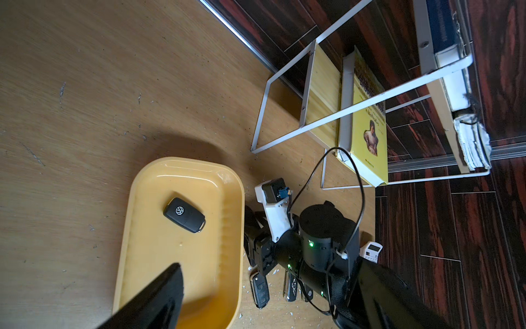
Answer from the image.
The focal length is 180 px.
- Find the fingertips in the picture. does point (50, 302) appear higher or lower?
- lower
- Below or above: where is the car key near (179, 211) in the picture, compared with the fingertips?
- above
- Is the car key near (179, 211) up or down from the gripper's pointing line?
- down
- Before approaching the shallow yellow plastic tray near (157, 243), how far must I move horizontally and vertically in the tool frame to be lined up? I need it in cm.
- left 18.1 cm and down 15.1 cm
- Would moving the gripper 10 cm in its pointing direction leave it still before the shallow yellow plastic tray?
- yep
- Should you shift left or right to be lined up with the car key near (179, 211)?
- left
